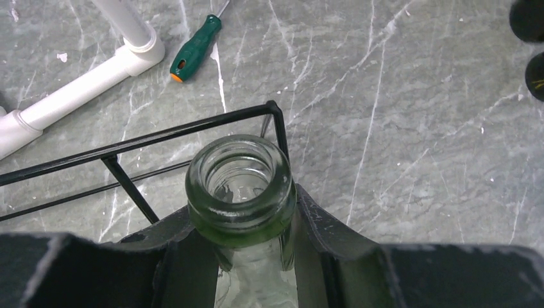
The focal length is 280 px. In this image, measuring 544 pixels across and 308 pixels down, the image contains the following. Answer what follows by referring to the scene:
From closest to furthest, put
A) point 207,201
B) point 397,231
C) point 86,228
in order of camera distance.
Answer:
point 207,201 → point 86,228 → point 397,231

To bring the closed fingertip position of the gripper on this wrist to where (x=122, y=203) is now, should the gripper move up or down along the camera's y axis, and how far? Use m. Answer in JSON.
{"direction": "down", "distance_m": 0.038}

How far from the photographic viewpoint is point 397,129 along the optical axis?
14.15 inches

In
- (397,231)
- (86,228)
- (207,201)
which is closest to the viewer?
(207,201)

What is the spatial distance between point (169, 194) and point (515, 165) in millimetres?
458

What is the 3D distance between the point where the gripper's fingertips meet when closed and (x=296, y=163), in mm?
199

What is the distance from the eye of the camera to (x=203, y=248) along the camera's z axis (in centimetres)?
9.6

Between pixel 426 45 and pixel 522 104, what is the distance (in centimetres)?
15.9

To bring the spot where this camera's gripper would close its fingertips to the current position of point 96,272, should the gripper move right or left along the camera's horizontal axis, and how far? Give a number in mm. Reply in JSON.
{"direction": "left", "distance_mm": 21}

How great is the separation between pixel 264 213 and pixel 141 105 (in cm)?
29.1

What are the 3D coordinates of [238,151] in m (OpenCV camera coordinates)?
(-0.013, -0.002, 0.111)

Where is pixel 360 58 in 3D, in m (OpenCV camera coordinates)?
(0.116, -0.126, 0.359)

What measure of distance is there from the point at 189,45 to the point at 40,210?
0.255 metres

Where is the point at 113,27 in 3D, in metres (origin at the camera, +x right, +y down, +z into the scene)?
(-0.190, -0.154, 0.330)

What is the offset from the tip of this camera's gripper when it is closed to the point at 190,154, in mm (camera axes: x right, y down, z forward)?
(-91, -19, 184)

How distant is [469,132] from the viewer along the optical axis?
0.369 m

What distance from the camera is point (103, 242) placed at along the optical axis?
0.319 metres

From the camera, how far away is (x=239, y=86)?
0.342m

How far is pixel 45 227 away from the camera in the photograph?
0.315 meters

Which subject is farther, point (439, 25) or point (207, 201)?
point (439, 25)

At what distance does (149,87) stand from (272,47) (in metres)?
0.158

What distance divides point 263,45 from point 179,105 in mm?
127

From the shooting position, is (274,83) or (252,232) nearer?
(252,232)

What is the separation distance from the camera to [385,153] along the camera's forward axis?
0.357m

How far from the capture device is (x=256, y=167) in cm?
11.4

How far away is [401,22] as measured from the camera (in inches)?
14.42

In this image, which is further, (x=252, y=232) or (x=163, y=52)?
(x=163, y=52)
